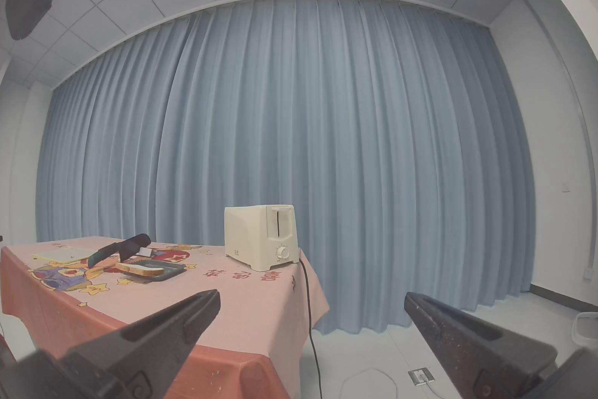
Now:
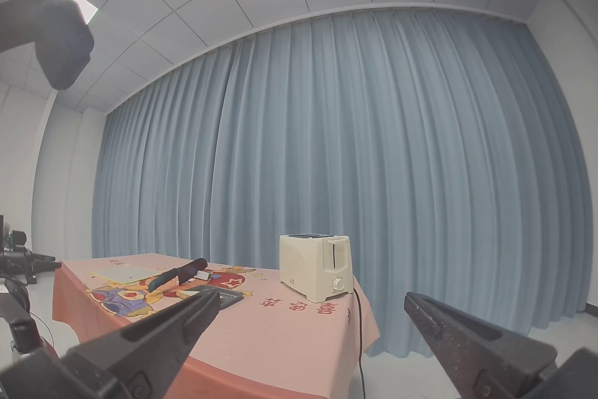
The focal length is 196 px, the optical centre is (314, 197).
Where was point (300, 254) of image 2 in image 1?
[244, 222]
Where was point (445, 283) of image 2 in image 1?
[392, 261]
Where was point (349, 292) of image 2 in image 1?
[295, 262]
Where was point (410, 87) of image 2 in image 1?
[365, 73]
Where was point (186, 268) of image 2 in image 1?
[127, 244]
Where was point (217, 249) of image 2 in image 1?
[163, 230]
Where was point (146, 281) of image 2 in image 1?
[87, 259]
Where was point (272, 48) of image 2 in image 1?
[231, 23]
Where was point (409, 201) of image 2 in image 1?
[357, 182]
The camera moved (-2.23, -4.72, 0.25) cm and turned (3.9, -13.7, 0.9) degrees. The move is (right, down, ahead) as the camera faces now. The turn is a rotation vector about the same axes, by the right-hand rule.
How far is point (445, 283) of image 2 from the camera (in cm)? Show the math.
Match in image 1: (392, 261)
Lens distortion: too large to triangulate
Depth by eye ≈ 98.4 cm
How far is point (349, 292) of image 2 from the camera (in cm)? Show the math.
Match in image 1: (295, 262)
Lens distortion: too large to triangulate
Depth by eye ≈ 49.6 cm
